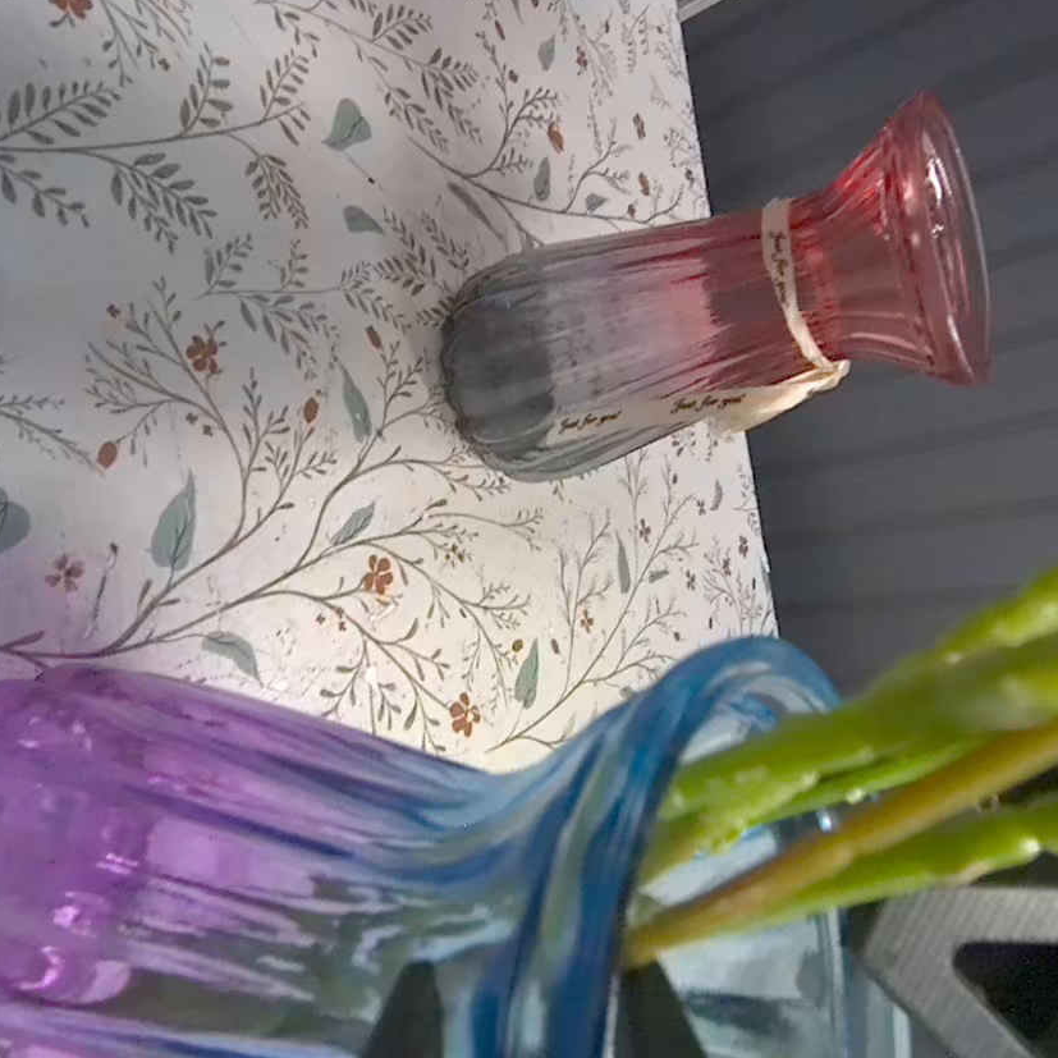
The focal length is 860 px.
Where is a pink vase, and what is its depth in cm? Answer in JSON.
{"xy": [733, 307], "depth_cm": 32.4}
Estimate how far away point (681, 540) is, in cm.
57.2
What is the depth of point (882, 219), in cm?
28.9
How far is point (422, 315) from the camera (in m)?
0.401
